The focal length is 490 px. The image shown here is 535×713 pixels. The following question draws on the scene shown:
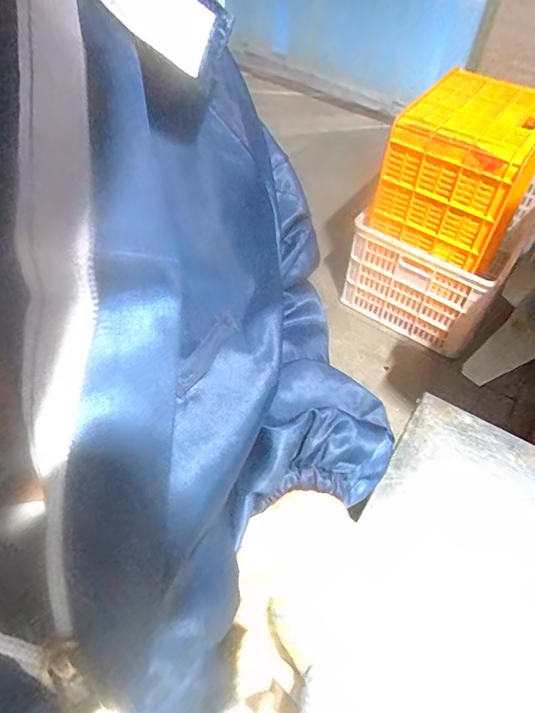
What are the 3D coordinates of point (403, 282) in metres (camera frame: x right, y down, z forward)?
(0.385, -0.210, 1.377)

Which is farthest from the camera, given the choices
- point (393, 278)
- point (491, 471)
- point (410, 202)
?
point (393, 278)

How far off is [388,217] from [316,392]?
43.57 inches

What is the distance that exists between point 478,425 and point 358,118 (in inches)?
99.34

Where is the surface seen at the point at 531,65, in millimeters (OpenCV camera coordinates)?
(1055, -1163, 1906)

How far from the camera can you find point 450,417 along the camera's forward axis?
430mm

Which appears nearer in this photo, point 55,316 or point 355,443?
point 55,316

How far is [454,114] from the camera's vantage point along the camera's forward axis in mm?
1125

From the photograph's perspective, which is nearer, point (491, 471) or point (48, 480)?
point (48, 480)

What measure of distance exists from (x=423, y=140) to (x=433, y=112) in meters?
0.12

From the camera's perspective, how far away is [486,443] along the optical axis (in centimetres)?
41.8

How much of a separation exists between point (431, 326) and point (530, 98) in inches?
25.86

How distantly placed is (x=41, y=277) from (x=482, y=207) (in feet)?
3.91

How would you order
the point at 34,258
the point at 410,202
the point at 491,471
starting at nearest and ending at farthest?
1. the point at 34,258
2. the point at 491,471
3. the point at 410,202

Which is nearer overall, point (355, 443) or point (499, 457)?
point (355, 443)

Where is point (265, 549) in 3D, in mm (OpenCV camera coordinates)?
(-1, 106, 272)

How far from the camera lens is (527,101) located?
1285 millimetres

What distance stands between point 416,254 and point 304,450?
115.1 cm

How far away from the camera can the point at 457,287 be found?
4.197ft

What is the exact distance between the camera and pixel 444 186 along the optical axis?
45.37 inches

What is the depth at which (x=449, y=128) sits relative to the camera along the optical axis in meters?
1.10

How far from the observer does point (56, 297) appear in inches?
4.47

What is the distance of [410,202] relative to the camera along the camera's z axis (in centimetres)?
123.7
